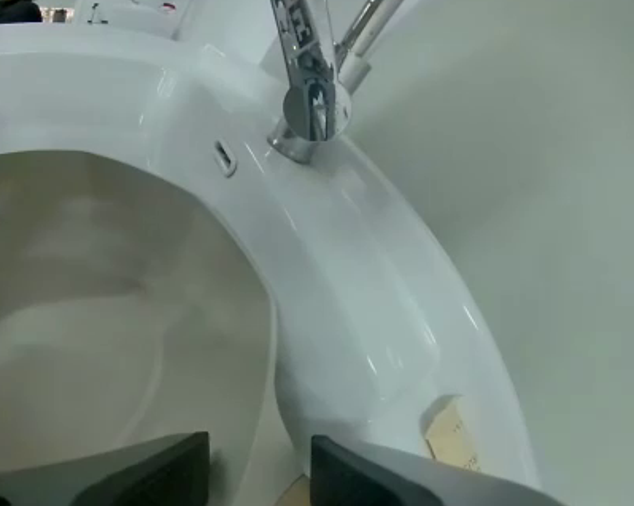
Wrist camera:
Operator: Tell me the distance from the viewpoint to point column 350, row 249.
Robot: Roughly 182 millimetres.
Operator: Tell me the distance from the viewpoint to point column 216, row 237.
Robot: Roughly 175 millimetres.
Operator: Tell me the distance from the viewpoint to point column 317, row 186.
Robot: Roughly 214 millimetres.
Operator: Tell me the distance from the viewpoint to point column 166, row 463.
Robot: Roughly 41 millimetres.
